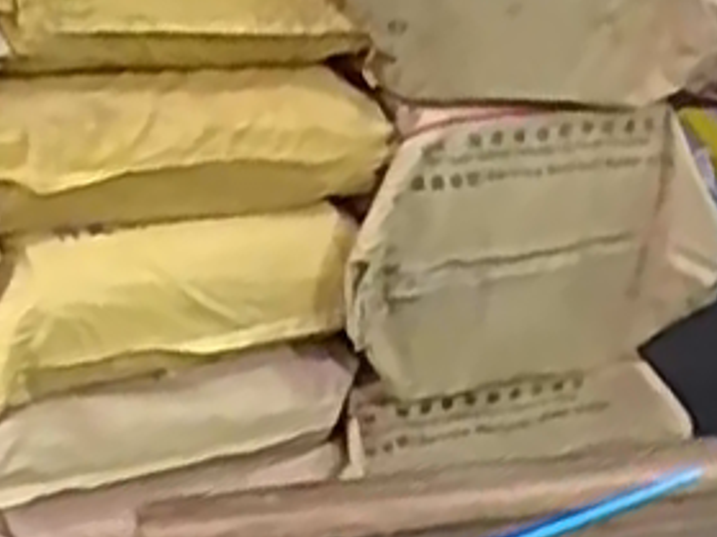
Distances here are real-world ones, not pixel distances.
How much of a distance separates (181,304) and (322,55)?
276mm

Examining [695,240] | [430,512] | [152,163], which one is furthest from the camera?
[695,240]

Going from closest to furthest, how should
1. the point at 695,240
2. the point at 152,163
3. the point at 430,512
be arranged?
the point at 430,512
the point at 152,163
the point at 695,240

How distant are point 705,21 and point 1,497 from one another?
2.645 ft

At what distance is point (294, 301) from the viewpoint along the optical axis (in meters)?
1.458

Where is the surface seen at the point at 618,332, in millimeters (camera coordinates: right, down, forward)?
(280, 69, 1619)

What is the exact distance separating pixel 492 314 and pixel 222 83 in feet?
1.258

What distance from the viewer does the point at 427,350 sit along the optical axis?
1546 mm

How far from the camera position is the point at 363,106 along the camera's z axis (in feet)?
4.646

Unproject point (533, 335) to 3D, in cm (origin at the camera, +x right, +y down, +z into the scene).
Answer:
(18.6, 7.1, 158.9)

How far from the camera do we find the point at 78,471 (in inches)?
56.22

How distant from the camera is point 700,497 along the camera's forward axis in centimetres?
44.0

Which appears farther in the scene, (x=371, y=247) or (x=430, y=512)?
(x=371, y=247)

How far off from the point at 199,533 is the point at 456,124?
1.072 metres

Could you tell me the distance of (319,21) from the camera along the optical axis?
143.5 centimetres

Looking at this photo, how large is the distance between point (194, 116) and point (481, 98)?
0.957 feet

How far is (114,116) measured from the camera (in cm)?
132.6

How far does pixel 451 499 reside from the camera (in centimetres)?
42.3

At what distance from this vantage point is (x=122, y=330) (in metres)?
1.391

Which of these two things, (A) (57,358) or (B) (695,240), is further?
(B) (695,240)

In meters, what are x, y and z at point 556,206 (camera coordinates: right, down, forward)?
(0.200, -0.063, 1.507)

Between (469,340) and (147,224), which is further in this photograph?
(469,340)

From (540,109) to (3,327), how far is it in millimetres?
562
